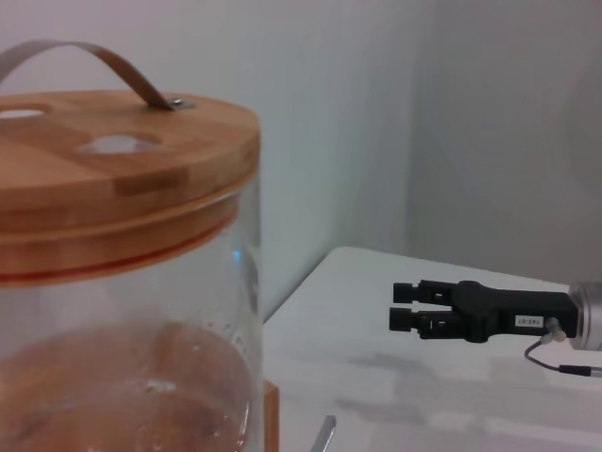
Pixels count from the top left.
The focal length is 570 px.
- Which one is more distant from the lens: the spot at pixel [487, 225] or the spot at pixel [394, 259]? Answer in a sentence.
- That would be the spot at pixel [487, 225].
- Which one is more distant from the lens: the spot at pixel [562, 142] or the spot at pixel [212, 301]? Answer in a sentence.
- That would be the spot at pixel [562, 142].
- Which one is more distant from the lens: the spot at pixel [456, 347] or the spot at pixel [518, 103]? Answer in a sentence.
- That would be the spot at pixel [518, 103].
